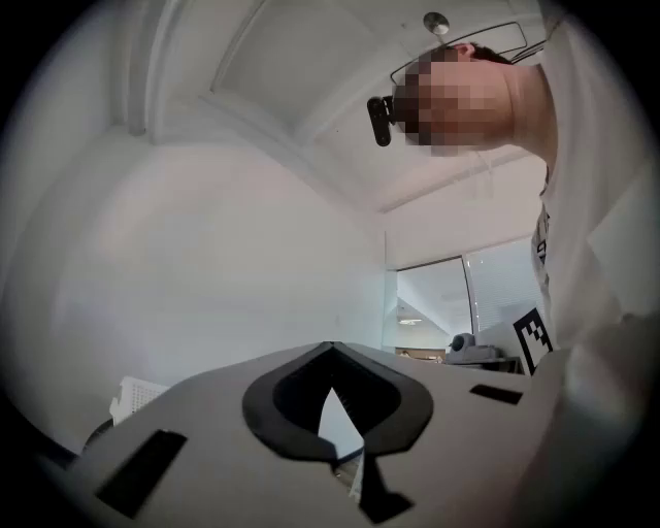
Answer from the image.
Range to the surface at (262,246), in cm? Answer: 95.8 cm.
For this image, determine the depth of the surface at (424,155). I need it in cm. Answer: 158.1 cm.
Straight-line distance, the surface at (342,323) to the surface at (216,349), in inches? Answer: 37.0 in.
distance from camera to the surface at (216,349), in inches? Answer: 25.2 in.
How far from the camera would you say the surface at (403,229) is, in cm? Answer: 222.1 cm.
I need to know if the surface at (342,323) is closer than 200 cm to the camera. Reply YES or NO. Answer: YES.
